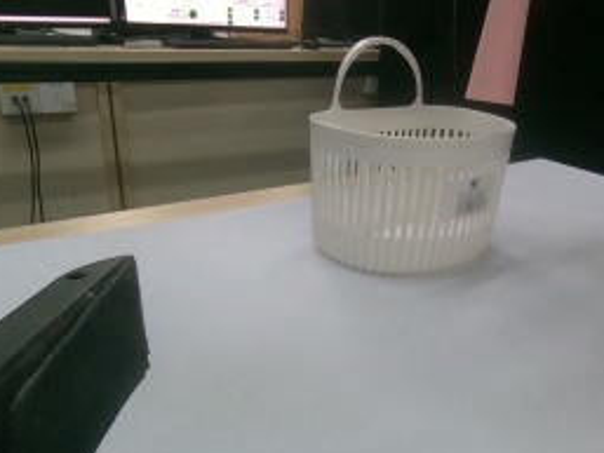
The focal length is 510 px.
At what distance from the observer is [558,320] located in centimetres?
30.8

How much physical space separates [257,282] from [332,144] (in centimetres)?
10.6

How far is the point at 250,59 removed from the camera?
1481mm

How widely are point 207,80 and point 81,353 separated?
1.527 m

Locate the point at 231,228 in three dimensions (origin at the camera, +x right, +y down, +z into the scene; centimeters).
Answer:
(-5.8, 0.2, 43.1)

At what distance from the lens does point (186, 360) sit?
0.268m

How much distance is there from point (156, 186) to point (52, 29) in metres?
0.576

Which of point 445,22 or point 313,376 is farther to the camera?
point 445,22

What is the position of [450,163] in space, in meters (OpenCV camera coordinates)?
(0.095, -0.041, 0.324)

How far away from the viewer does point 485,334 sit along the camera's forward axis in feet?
0.964

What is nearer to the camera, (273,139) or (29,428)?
(29,428)

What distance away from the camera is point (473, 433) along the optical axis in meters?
0.221

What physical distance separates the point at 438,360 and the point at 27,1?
1.713 meters

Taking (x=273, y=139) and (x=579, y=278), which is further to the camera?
(x=273, y=139)

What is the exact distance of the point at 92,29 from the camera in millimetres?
1649

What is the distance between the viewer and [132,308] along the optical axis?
0.293ft

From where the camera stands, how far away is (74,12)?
1.611m

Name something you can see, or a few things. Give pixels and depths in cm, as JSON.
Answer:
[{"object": "basket", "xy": [410, 195], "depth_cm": 33.1}, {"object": "pink handle", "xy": [501, 31], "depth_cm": 31.0}]
